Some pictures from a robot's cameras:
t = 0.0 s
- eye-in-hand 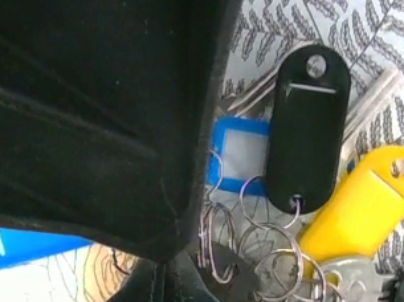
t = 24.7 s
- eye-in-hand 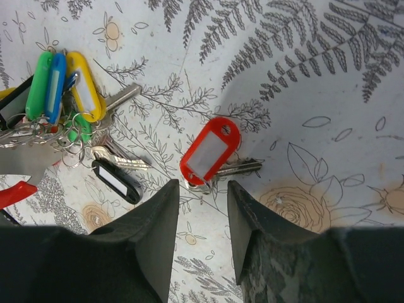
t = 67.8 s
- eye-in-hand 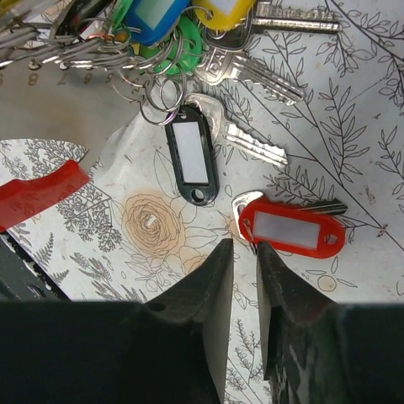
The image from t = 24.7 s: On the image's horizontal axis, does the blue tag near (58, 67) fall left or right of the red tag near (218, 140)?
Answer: left
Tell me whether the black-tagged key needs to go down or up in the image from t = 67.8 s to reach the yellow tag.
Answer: up
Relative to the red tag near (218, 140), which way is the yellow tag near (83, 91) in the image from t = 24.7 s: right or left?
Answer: left
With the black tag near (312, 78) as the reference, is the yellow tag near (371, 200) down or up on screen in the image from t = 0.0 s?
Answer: down
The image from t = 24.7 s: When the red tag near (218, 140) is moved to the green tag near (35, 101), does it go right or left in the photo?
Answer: left
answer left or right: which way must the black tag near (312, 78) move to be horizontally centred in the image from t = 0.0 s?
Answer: left
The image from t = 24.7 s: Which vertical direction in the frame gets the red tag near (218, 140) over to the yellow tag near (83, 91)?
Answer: up
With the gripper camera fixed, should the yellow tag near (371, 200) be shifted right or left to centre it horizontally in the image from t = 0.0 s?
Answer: left
